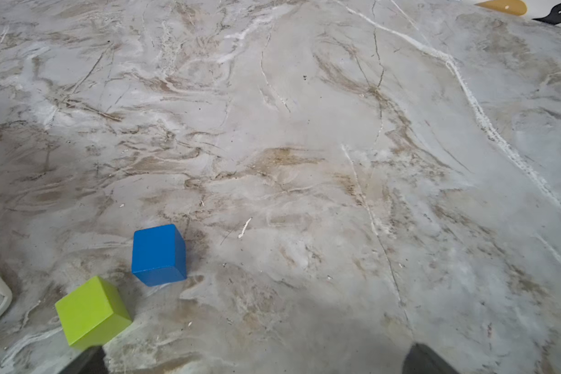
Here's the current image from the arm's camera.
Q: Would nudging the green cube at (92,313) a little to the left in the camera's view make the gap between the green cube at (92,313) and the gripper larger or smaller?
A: larger
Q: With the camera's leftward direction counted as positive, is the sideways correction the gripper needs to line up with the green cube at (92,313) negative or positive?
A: positive
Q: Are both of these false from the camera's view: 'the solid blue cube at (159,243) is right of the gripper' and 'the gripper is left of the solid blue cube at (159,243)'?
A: yes
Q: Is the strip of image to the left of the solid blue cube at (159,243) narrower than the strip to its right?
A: yes
